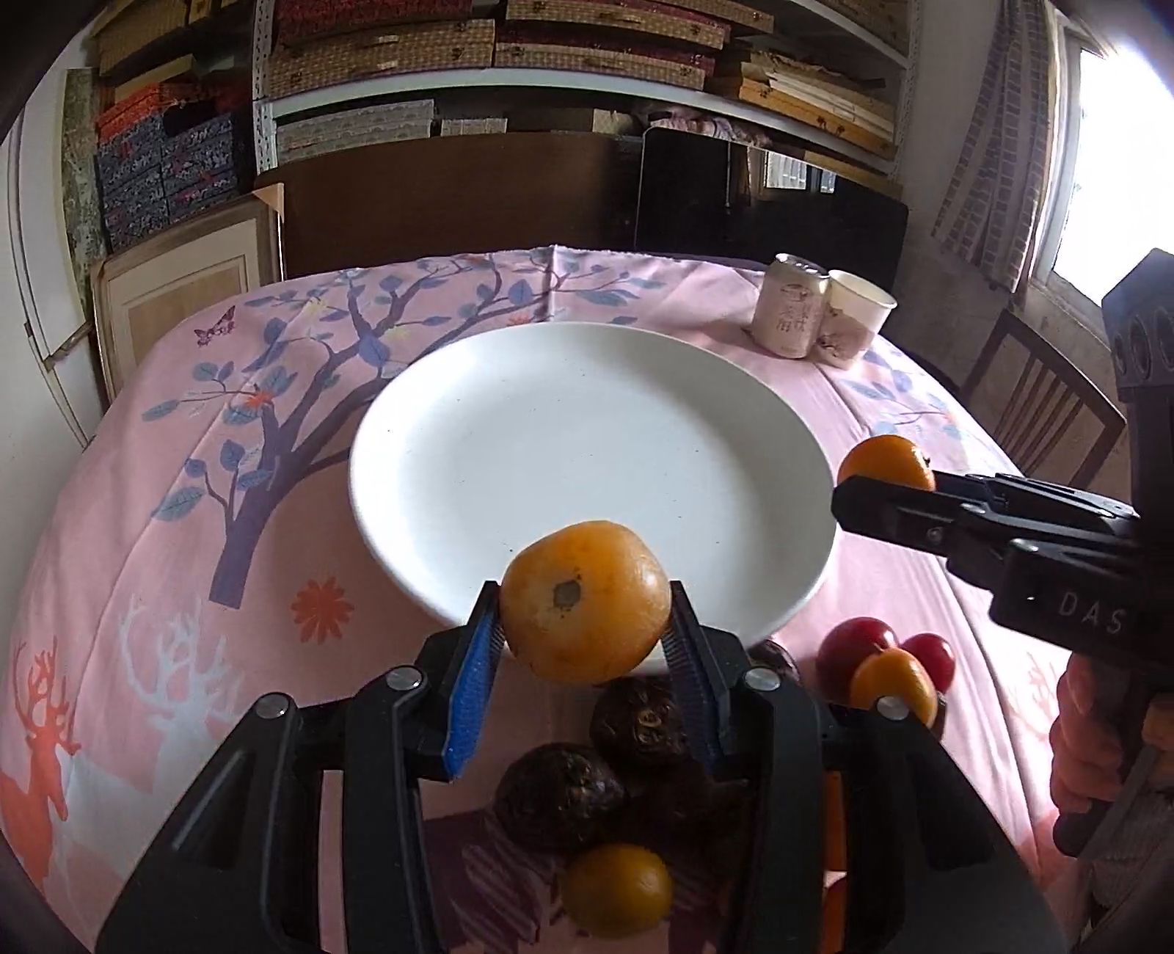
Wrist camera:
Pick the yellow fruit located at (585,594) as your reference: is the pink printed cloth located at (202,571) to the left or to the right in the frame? left
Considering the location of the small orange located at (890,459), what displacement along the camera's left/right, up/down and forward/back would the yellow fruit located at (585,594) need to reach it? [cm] right by 11.2 centimeters, up by 3.4 centimeters, forward by 3.6 centimeters
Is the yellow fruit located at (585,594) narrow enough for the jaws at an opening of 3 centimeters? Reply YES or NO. NO
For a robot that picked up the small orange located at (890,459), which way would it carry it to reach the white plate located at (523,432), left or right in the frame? left
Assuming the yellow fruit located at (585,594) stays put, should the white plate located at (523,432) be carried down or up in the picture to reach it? down
